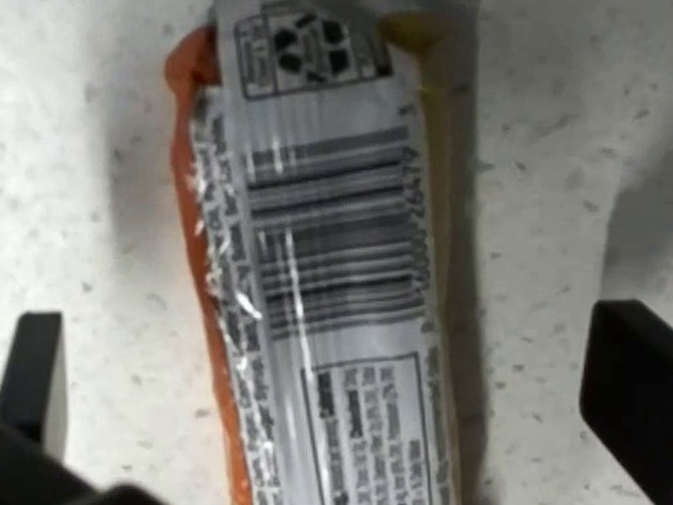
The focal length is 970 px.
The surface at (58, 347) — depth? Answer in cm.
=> 13.9
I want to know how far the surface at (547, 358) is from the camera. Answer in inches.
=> 7.5
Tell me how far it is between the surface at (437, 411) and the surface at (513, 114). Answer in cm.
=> 5.1
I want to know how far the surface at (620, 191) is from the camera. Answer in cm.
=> 17.7
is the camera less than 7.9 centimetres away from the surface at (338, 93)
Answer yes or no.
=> no
